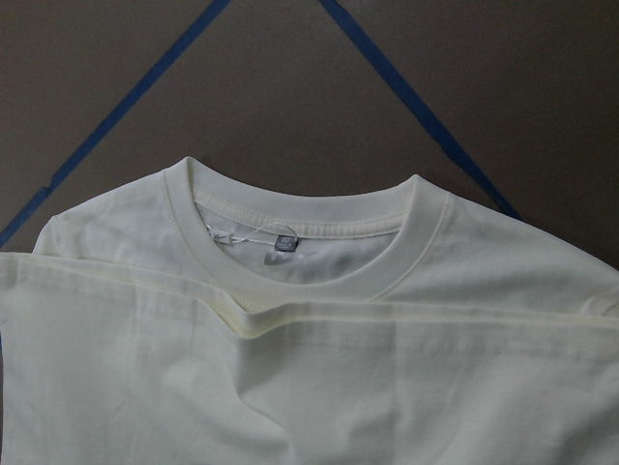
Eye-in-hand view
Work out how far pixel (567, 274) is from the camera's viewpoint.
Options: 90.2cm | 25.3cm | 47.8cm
25.3cm

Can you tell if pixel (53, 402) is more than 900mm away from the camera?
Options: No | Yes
No

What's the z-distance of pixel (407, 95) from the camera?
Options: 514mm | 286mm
286mm

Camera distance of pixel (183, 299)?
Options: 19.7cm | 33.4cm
33.4cm

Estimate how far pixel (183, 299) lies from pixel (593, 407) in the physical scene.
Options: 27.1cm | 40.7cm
27.1cm

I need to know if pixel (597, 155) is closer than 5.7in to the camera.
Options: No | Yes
No

